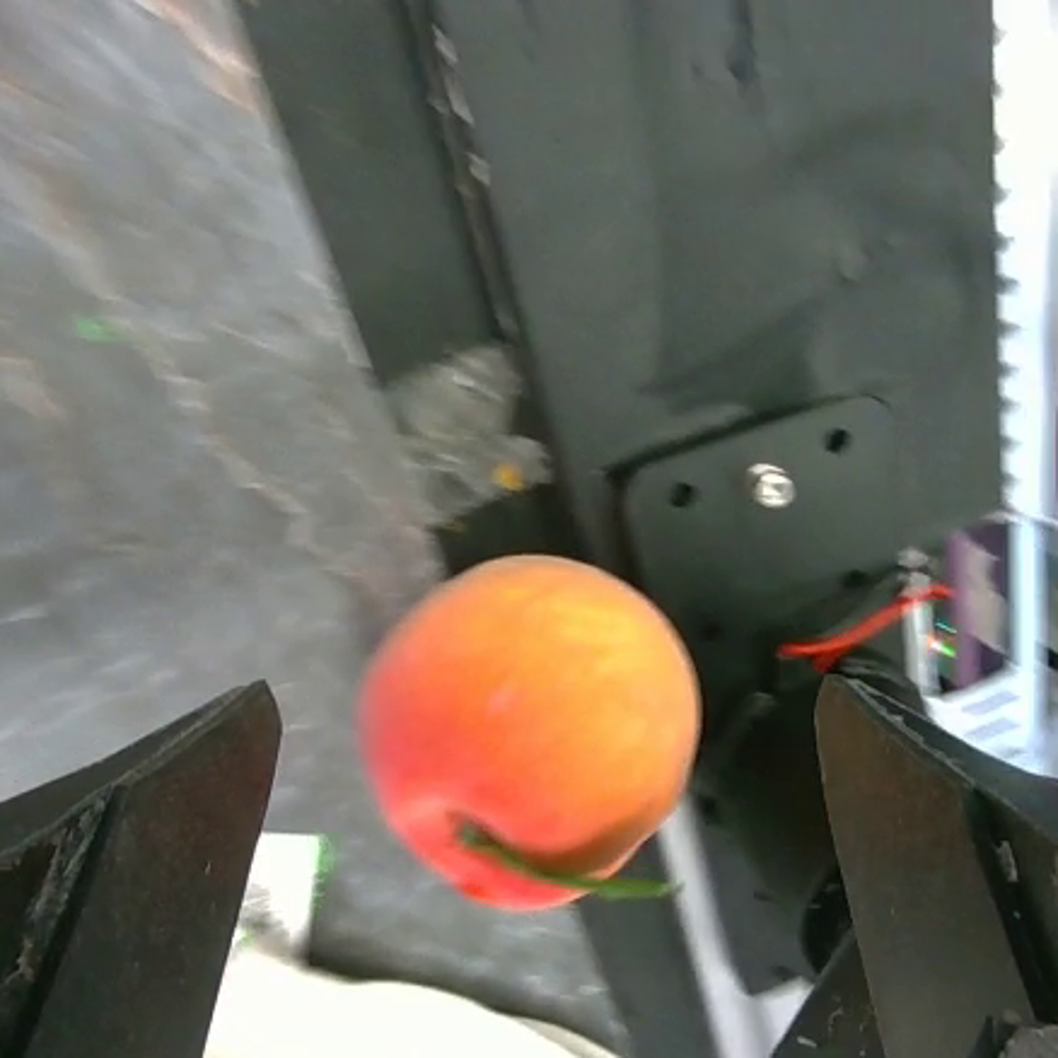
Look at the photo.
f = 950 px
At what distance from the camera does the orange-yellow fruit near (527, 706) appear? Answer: 174mm
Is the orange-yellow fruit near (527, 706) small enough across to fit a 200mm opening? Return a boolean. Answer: true
